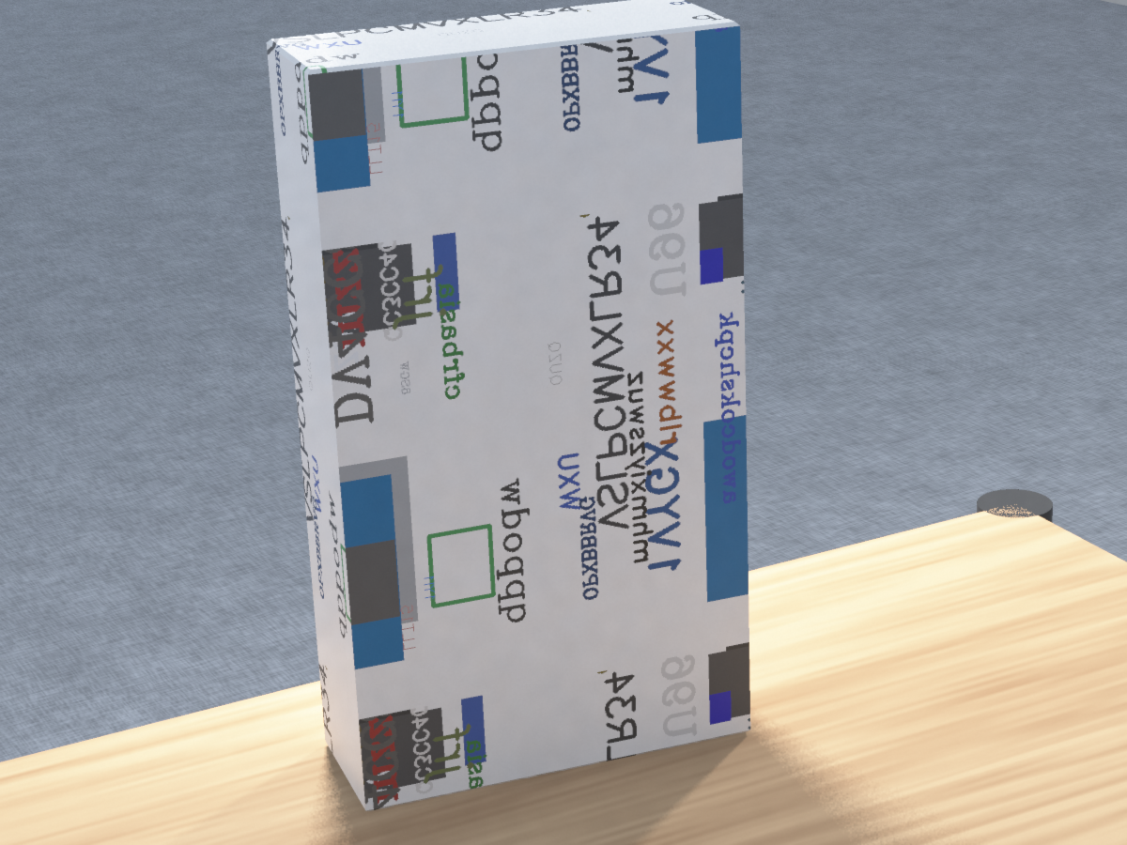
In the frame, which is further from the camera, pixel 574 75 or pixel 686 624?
pixel 686 624

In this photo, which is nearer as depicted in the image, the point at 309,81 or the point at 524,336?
the point at 309,81

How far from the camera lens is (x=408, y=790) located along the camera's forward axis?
0.528 meters

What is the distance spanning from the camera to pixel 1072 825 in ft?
1.673

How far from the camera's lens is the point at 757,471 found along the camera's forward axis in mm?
2262

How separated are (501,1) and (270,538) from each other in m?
2.550

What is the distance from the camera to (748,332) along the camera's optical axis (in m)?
2.646

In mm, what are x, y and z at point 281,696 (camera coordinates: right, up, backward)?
(-68, -66, -582)

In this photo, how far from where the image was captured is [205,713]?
0.575 meters

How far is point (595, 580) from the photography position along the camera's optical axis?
52.7cm

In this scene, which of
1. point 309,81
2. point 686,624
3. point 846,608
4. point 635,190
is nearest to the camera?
point 309,81

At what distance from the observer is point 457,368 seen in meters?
0.500

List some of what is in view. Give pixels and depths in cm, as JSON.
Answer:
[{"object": "box", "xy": [519, 387], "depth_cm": 50.6}]

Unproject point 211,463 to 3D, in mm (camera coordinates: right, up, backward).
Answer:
(-341, -40, -2340)

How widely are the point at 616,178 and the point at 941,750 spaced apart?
151mm

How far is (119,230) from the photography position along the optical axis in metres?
3.143

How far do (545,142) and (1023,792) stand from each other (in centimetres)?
17.5

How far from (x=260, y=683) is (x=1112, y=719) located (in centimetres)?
139.0
